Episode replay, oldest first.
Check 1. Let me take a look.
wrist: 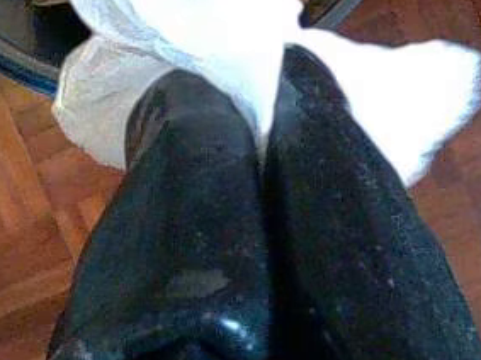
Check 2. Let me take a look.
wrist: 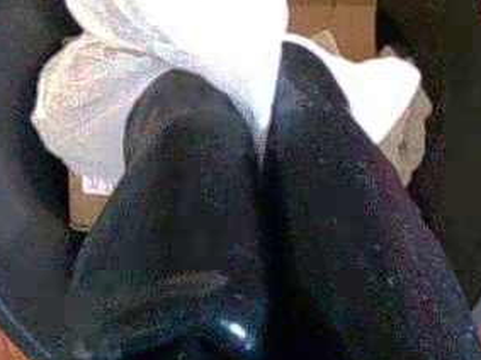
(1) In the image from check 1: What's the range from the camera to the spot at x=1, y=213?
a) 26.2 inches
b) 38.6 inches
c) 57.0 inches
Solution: a
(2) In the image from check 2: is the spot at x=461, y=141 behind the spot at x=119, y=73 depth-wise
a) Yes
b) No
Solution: a
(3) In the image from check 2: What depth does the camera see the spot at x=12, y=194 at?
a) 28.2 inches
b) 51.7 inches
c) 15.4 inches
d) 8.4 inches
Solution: c
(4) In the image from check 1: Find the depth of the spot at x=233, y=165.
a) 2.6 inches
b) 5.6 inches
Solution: a
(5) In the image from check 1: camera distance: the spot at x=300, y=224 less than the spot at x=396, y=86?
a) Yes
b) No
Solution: a
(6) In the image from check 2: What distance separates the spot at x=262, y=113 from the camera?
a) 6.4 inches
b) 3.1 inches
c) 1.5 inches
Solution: b
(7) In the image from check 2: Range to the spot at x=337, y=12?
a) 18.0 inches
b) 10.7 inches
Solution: a
